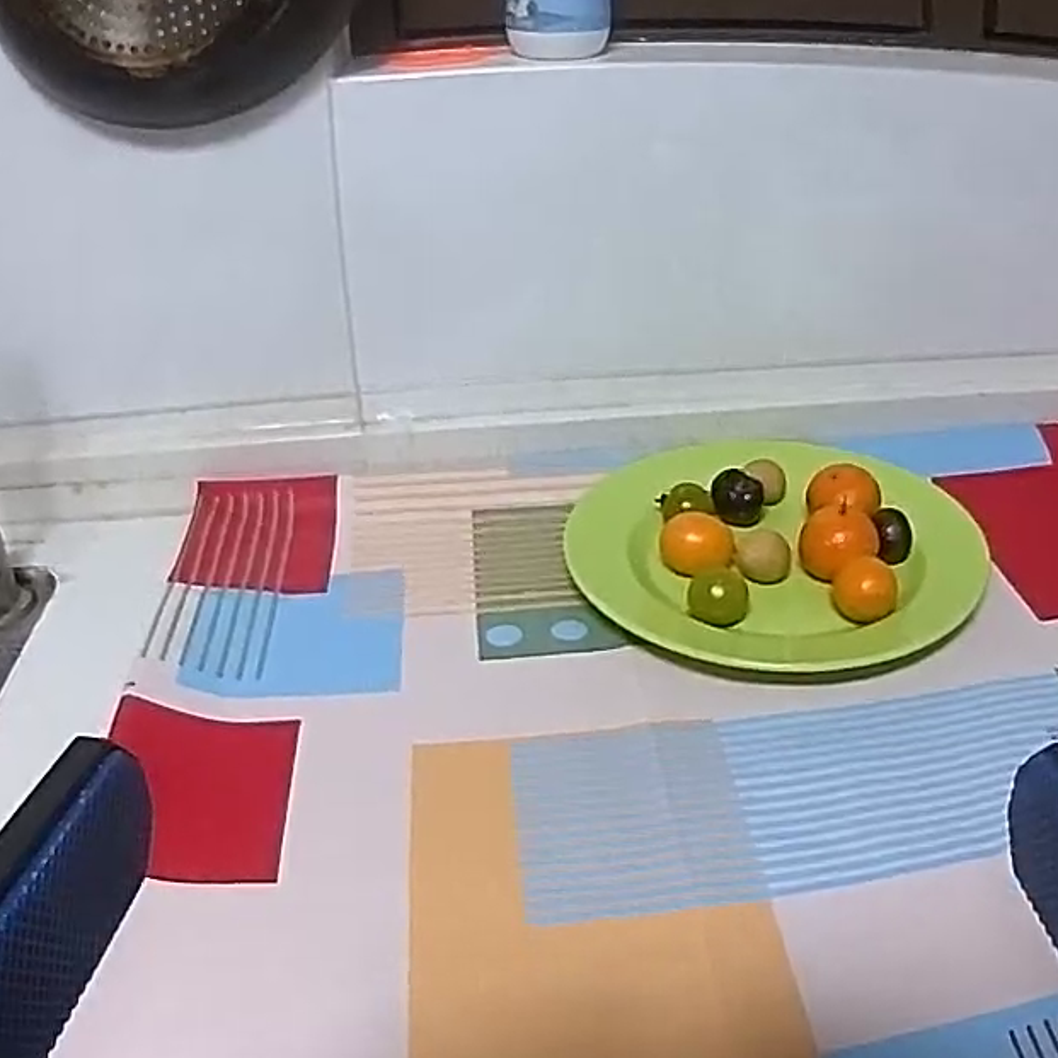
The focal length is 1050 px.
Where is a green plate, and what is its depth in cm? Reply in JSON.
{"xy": [786, 636], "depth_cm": 47.3}
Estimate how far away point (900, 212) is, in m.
0.590
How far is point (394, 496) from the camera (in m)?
0.588
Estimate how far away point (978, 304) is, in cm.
62.2
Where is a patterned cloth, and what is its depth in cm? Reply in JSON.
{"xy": [578, 1052], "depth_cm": 28.5}
